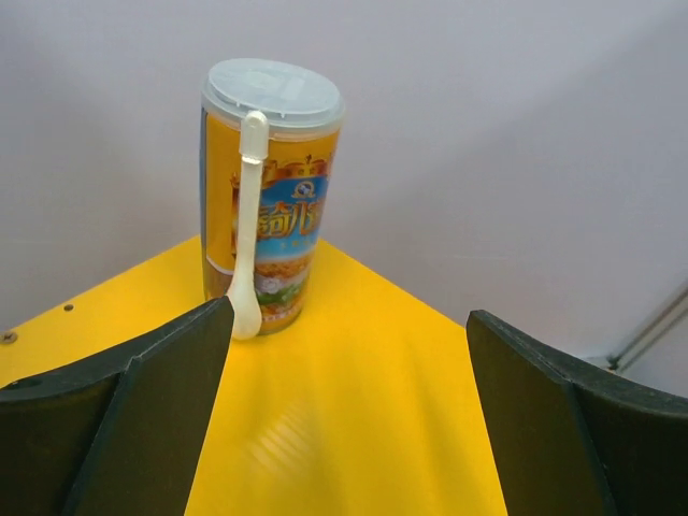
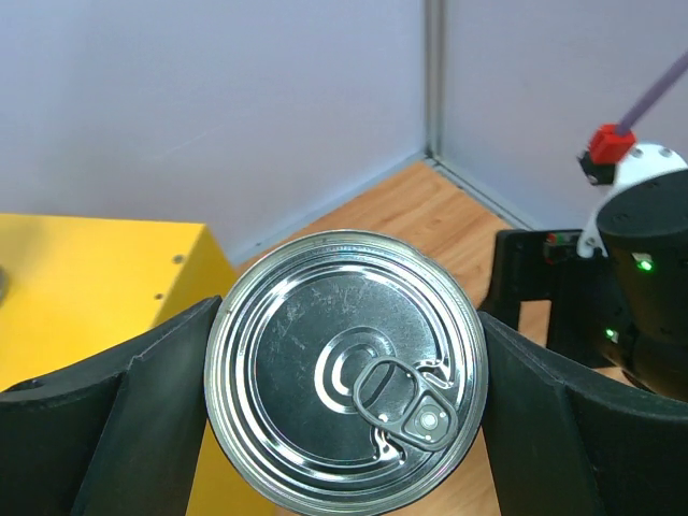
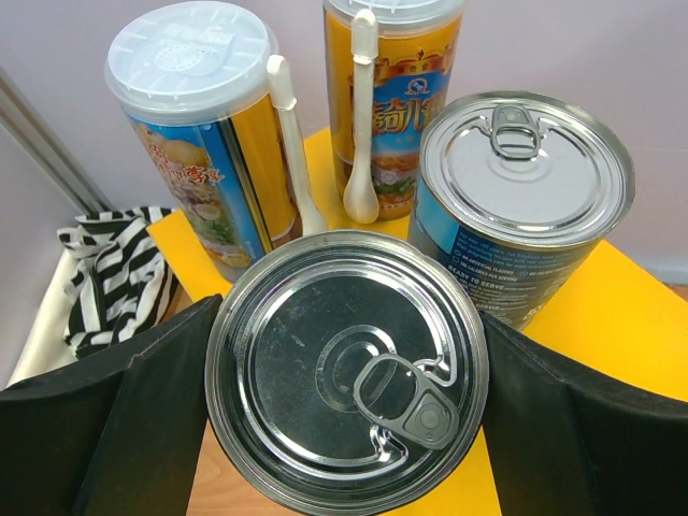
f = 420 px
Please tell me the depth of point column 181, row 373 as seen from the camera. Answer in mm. 105 mm
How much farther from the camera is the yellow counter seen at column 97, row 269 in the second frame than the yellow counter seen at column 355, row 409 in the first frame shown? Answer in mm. 79 mm
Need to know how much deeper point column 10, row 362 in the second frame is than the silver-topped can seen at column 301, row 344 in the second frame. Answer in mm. 158 mm
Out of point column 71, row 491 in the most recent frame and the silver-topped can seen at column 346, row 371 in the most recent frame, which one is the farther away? the silver-topped can seen at column 346, row 371 in the most recent frame
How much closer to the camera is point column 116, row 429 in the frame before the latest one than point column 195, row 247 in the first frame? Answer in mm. 233 mm
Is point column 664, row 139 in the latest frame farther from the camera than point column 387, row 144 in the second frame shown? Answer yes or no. no
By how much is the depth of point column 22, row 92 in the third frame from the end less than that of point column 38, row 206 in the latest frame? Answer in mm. 230 mm
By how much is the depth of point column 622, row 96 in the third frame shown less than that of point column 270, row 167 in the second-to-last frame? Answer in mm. 293 mm
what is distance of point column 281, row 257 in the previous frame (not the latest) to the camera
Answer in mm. 124 mm
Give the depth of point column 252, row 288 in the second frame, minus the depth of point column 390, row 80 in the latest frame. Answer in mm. -75 mm
